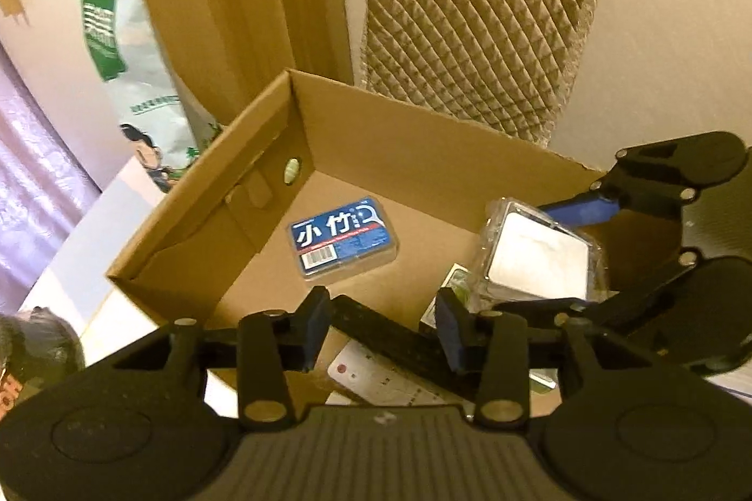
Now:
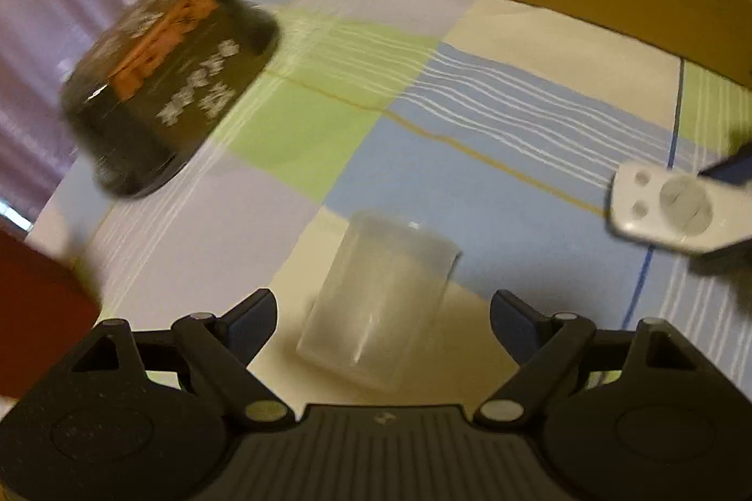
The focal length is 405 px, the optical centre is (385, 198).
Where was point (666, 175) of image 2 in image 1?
out of view
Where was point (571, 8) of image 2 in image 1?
hidden
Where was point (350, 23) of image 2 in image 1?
hidden
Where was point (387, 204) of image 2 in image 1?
out of view
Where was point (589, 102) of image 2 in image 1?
out of view
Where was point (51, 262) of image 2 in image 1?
out of view
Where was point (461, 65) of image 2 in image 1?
hidden
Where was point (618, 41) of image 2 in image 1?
hidden
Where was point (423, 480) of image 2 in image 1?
on the gripper
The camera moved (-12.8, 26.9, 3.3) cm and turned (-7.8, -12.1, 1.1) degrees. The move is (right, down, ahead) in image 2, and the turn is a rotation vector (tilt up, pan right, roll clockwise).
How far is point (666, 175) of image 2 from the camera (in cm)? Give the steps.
Same point in image 1: out of view, so can't triangulate
Depth ≈ 16.4 cm
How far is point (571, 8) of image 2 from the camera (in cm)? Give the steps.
Same point in image 1: hidden, so can't triangulate
Depth ≈ 25.2 cm
